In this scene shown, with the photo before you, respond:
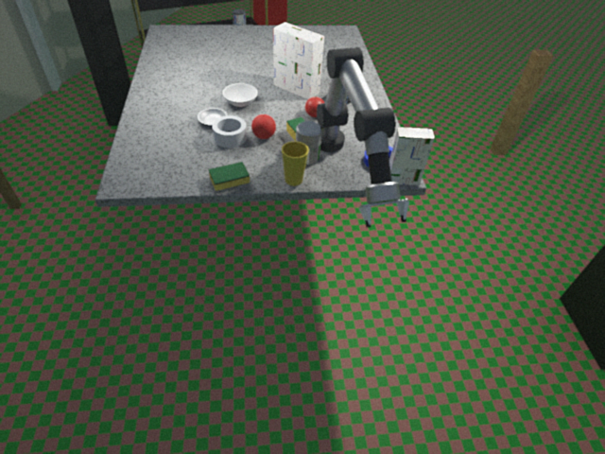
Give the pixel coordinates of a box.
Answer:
(298, 60)

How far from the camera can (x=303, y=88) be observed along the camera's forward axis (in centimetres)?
155.4

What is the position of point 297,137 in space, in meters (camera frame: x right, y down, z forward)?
(-0.015, -0.258, 1.273)

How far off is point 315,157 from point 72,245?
5.157 ft

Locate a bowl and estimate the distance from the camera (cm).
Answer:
(240, 94), 155.9 cm

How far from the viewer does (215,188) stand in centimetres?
122.3

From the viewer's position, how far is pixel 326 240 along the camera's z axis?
2.359 metres

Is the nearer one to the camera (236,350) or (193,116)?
(193,116)

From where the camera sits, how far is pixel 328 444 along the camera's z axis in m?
1.665

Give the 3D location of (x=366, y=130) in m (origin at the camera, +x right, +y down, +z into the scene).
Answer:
(0.146, -0.220, 1.011)

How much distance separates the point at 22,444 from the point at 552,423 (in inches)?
79.86

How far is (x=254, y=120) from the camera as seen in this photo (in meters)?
1.361

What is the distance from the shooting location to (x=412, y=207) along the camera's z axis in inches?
100.90

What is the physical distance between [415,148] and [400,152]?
0.134ft

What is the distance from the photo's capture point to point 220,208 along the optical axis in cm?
248.6

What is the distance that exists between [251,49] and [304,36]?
438mm

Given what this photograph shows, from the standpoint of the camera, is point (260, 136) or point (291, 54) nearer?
point (260, 136)

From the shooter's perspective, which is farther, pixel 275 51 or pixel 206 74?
pixel 206 74

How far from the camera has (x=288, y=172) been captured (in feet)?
4.001
